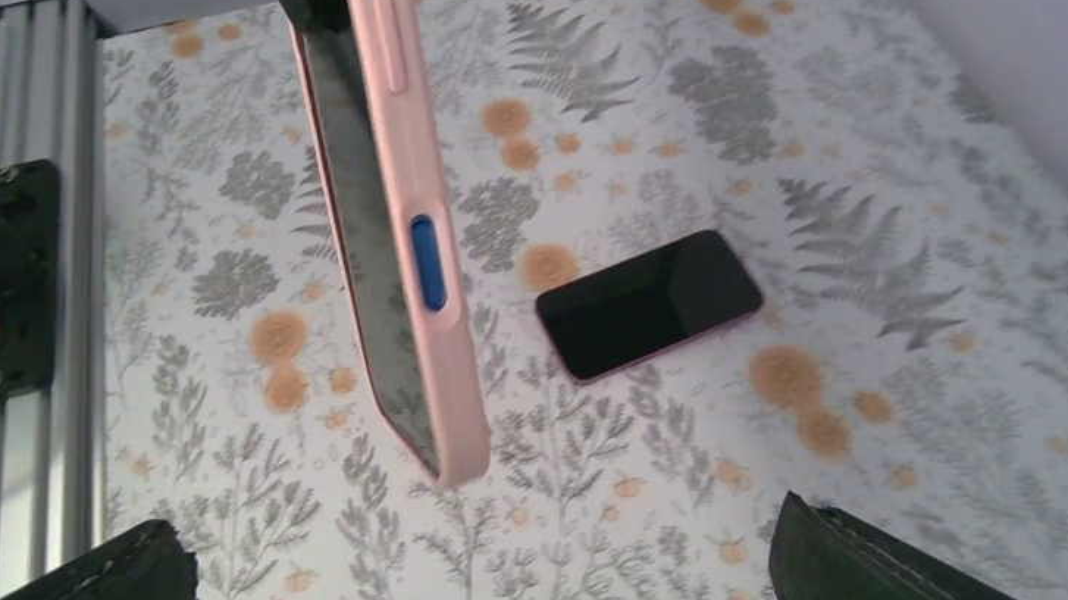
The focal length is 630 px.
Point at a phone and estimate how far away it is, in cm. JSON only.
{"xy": [651, 303], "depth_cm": 43.0}
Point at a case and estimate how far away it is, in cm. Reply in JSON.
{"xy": [422, 306], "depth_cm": 12.0}
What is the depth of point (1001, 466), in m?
0.38
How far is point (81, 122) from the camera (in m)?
0.53
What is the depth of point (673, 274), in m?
0.44
